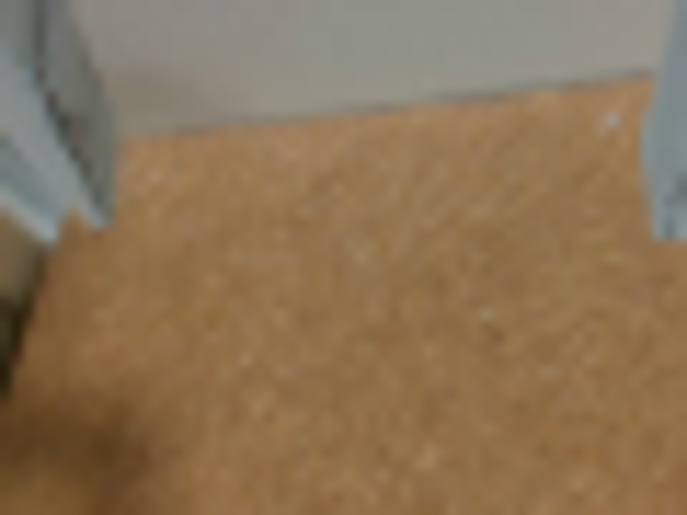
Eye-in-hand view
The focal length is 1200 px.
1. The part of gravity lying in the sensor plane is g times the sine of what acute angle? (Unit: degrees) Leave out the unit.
38
